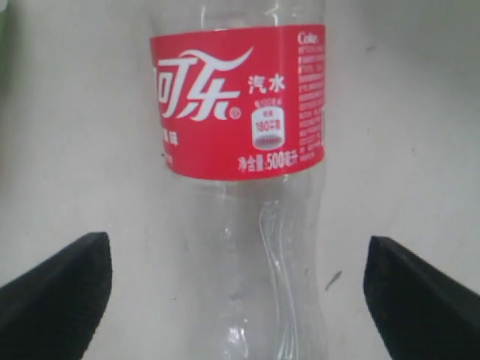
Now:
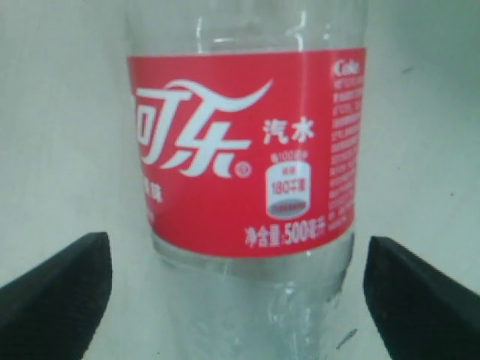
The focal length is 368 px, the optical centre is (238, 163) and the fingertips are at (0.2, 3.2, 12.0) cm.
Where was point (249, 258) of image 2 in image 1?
[241, 180]
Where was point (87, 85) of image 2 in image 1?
[116, 65]
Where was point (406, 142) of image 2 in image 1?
[373, 109]
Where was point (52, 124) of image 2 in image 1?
[88, 100]
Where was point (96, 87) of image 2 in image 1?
[123, 66]
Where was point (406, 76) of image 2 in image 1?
[370, 53]
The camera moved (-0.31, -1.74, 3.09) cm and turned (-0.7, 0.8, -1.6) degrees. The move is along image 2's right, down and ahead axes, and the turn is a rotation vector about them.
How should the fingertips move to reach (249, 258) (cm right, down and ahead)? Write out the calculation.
Same point in image 1: (241, 180)
Lens distortion: small
Corrected for the turn = (241, 180) rotated by (0.7, -0.8, 1.6) degrees = (235, 176)
Disparity in y = 176 - 258 = -82 px
Pixels from centre = 176 - 163 = 13 px
Depth = (focal length * move down - pixels from centre * move ahead) / disparity = (368 * (-1.74) - 13 * 3.09) / (-82) = (-640.32 - 40.17) / (-82) = -680.49 / (-82) = 8.3 cm
Right of the camera = (x - centre x) * depth / focal length = (249 - 238) * 8.3 / 368 = 0.2 cm
Down from the camera = (y - centre y) * depth / focal length = (258 - 163) * 8.3 / 368 = 2.1 cm
Offset = (right, down, depth) - fingertips = (0.2, 2.1, 8.3) - (0.2, 3.2, 12.0) = (0.0, -1.1, -3.7) cm
Between the fingers? no
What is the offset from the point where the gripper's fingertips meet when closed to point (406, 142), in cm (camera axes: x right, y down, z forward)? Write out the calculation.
Same point in image 1: (373, 109)
Lens distortion: small
Corrected for the turn = (373, 109) rotated by (0.7, -0.8, 1.6) degrees = (369, 108)
Disparity in x = 369 - 406 = -37 px
Pixels from centre = 369 - 238 = 131 px
Depth = (focal length * move right - pixels from centre * move ahead) / disparity = (368 * (-0.31) - 131 * 3.09) / (-37) = (-114.08 - 404.79) / (-37) = -518.87 / (-37) = 14.0 cm
Right of the camera = (x - centre x) * depth / focal length = (406 - 238) * 14.0 / 368 = 6.4 cm
Down from the camera = (y - centre y) * depth / focal length = (142 - 163) * 14.0 / 368 = -0.8 cm
Offset = (right, down, depth) - fingertips = (6.4, -0.8, 14.0) - (0.2, 3.2, 12.0) = (6.2, -4.0, 2.0) cm
Between the fingers? no
